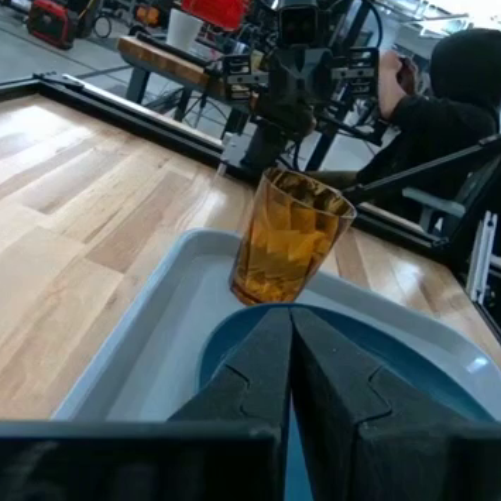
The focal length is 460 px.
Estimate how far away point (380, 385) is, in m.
0.068
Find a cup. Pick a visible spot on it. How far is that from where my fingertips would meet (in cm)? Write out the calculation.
Where the fingertips would meet: pixel (294, 330), depth ~ 11.0 cm
Cup: pixel (302, 213), depth ~ 39.8 cm
Forward = object depth - fingertip depth = 39.8 - 11.0 = 28.8 cm
Right of the fingertips ~ 3.4 cm
Down from the fingertips ~ -5.1 cm
Distance = sqrt(forward**2 + right**2 + down**2) = sqrt(28.8**2 + 3.4**2 + (-5.1)**2) = 29.4 cm
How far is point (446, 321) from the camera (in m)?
0.588
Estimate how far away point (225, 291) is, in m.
0.438
